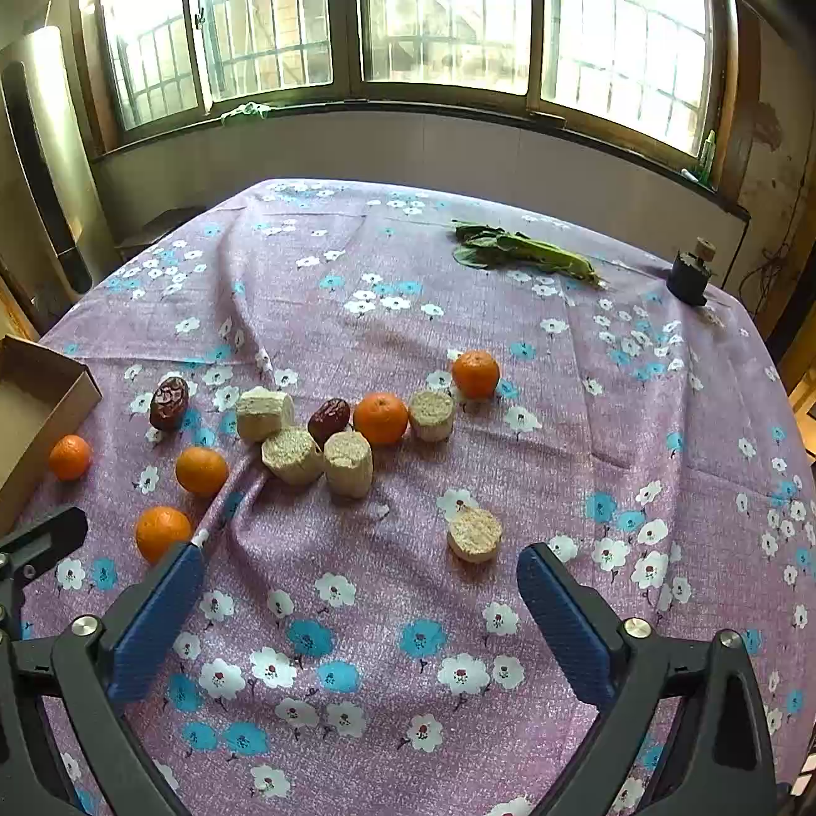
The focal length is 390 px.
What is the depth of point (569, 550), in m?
0.195
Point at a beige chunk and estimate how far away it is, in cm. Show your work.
Pixel: (346, 451)
Endpoints: (347, 431), (350, 496)
Size in the image = sqrt((350 - 347)^2 + (496 - 431)^2) = 65 px
Real size ≈ 3.7 cm
Depth = focal length * real size / size in the image = 390 * 3.7 / 65 = 22.2 cm
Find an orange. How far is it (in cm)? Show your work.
Pixel: (381, 415)
Endpoints: (362, 400), (401, 436)
Size in the image = sqrt((401 - 362)^2 + (436 - 400)^2) = 53 px
Real size ≈ 3.2 cm
Depth = focal length * real size / size in the image = 390 * 3.2 / 53 = 23.5 cm
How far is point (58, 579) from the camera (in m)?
0.189
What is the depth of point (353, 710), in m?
0.151
